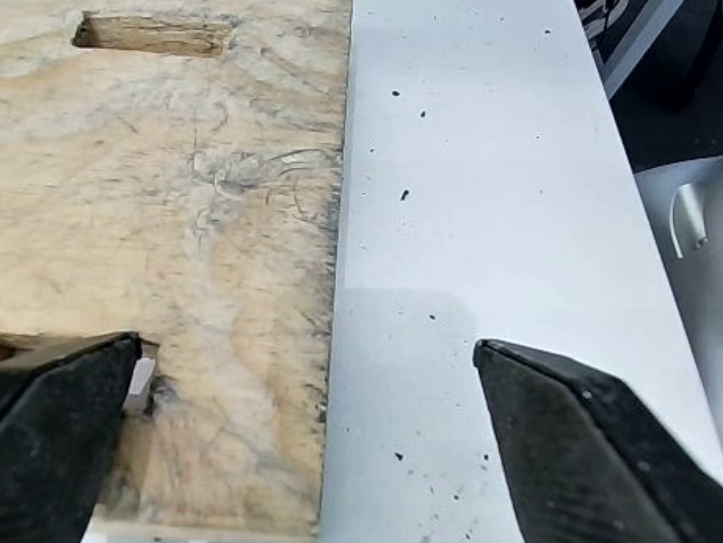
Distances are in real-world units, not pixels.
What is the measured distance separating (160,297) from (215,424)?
1.18 inches

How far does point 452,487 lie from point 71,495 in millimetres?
78

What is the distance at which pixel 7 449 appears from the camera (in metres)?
0.054

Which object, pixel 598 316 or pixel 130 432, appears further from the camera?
pixel 598 316

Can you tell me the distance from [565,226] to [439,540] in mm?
98

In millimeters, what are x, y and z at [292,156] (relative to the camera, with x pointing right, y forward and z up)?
(-17, 118, 28)

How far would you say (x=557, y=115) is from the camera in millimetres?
177

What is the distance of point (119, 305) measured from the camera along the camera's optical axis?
9.4 centimetres

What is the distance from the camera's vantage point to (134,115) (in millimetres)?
117

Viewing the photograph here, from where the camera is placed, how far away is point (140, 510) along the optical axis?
2.97 inches

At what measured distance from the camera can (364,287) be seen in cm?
13.1

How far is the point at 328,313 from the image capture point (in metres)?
0.097

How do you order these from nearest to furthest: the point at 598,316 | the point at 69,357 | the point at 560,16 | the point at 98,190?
the point at 69,357, the point at 98,190, the point at 598,316, the point at 560,16

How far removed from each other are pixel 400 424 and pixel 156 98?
0.101 metres

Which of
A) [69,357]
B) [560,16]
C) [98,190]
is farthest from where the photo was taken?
[560,16]

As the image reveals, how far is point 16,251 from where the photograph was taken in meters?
0.095

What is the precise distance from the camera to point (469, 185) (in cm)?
15.5

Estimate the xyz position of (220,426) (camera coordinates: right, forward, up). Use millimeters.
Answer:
(-26, 83, -28)

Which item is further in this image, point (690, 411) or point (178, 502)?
point (690, 411)

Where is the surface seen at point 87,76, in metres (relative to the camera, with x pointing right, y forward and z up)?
(-0.069, 0.121, 0.049)

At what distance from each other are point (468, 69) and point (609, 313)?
100mm

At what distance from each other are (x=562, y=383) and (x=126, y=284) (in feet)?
0.274

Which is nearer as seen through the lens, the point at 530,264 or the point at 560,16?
the point at 530,264
